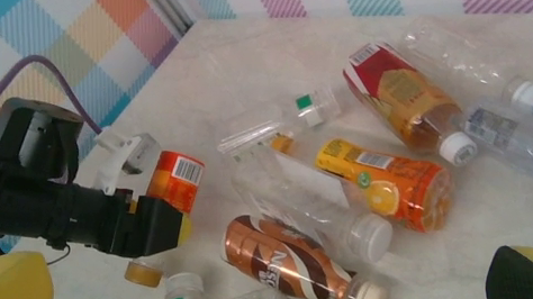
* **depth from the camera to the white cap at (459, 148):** 41 cm
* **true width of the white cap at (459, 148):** 3 cm
